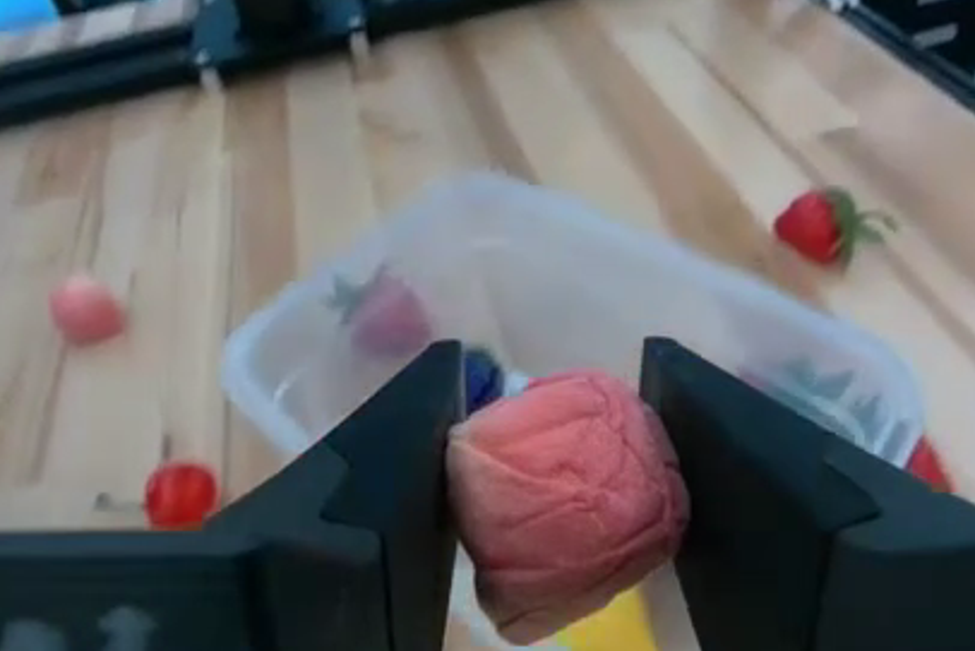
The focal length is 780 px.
**If the goal is to get the red cherry at (178, 486) farther from the photo's vertical midline, should I tap its left or right side?**
Right

**If the pink fruit at (82, 303) and the strawberry at (824, 224) were packed into a tray keeping their left-to-right order from the photo, which end would the strawberry at (824, 224) go in, right or left?**
Right

**If I'm looking into the lens and want the red cherry at (178, 486) moved next to the strawberry at (824, 224), do I move it to my right or left?**
Left

**If you had to point to where the pink fruit at (82, 303) isn't, would you point right or left of centre?**
Right

**Moving your eyes downward from the top of the picture, which do you hit first: the strawberry at (824, 224) or the red cherry at (178, 486)?**
The strawberry

